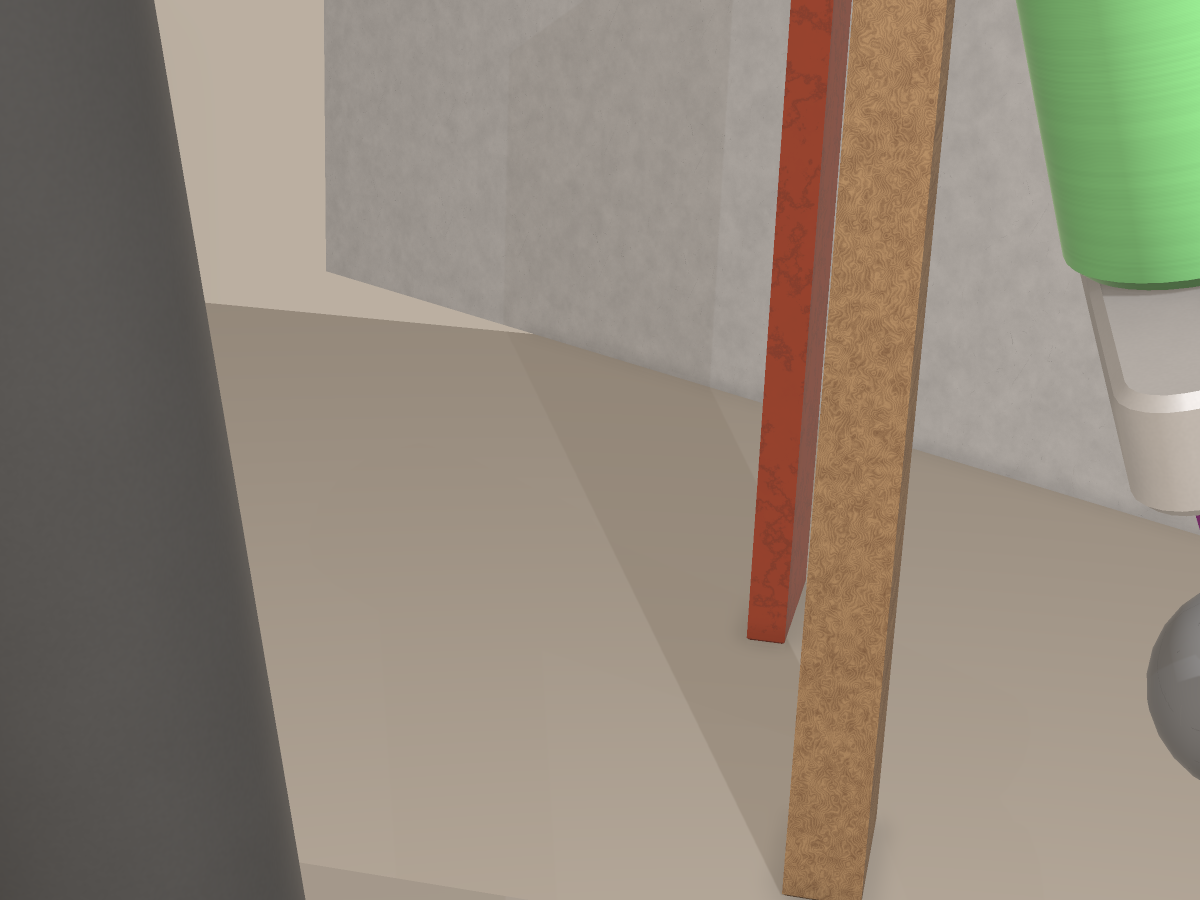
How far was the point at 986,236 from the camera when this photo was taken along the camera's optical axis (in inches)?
149.68

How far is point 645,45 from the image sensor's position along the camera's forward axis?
4418 millimetres

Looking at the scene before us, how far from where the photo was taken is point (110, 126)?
19.5cm

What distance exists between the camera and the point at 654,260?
4.534m

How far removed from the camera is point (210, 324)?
488.6 centimetres

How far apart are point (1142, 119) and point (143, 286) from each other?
237 mm

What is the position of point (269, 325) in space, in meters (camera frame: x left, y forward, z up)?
(0.907, 4.901, 0.342)

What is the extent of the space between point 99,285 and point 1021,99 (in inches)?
144.54

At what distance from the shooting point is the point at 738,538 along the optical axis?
344.9cm

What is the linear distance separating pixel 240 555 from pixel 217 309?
4.951m

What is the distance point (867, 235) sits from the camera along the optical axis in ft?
6.461

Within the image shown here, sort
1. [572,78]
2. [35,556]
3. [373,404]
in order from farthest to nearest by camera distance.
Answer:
[572,78] > [373,404] > [35,556]

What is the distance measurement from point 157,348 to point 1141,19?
23.2 centimetres

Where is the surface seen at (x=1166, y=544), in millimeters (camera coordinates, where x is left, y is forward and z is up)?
(-1114, 3510, -186)

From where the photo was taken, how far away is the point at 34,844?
0.213 metres

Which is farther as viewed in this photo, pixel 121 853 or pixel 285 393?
pixel 285 393

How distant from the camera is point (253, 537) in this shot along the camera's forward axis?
10.999 feet

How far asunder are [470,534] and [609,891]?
1.273 m

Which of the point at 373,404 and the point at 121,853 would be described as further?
the point at 373,404

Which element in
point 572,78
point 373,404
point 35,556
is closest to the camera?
point 35,556

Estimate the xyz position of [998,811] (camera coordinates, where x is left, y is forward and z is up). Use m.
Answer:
(-0.549, 2.462, -0.498)

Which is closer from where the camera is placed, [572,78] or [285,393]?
[285,393]

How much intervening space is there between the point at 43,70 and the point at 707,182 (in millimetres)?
4225
